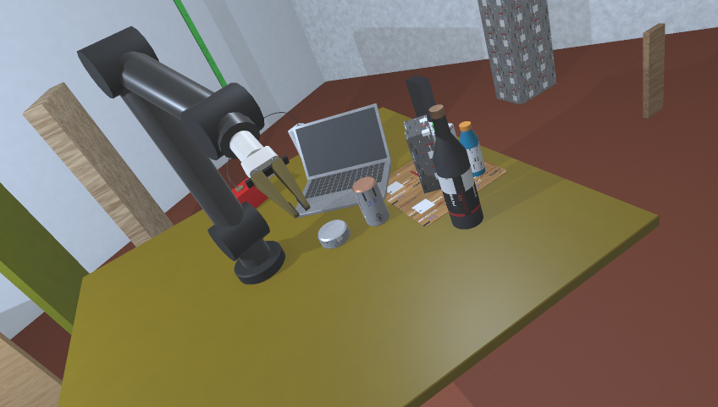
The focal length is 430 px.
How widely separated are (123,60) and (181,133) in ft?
0.60

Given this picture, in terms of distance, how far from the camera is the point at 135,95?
0.91 m

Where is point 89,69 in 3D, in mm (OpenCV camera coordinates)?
(-556, -277, 889)

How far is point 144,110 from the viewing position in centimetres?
92.3

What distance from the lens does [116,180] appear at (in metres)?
1.77

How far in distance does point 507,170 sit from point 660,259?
1.19 meters

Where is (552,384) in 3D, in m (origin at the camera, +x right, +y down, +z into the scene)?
(0.715, 0.668, 1.593)

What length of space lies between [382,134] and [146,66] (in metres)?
0.72

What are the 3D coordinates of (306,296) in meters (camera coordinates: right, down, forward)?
(-0.124, 0.222, 1.031)

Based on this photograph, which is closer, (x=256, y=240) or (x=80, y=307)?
(x=256, y=240)

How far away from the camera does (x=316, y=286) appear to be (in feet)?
3.44

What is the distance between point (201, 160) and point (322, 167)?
515 mm

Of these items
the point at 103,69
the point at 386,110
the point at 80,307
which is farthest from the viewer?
the point at 386,110

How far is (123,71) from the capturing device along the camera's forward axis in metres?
0.86

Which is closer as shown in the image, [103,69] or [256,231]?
[103,69]

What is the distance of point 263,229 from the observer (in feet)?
3.65

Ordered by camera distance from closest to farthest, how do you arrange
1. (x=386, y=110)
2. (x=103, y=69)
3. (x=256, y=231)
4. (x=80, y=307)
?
(x=103, y=69), (x=256, y=231), (x=80, y=307), (x=386, y=110)

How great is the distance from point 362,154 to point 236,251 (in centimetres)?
53.7

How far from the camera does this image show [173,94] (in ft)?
2.72

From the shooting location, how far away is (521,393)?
1.61 meters

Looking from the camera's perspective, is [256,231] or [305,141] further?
[305,141]

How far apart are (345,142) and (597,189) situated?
63.18 inches

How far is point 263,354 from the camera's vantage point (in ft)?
3.06
